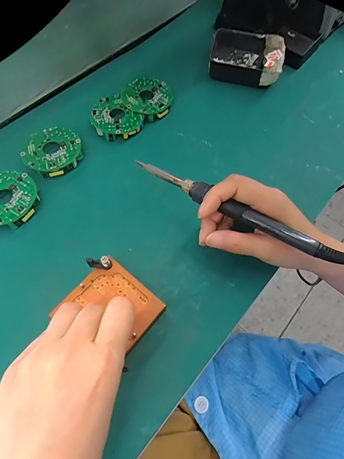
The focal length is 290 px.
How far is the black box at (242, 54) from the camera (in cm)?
40.8
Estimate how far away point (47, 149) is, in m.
0.32
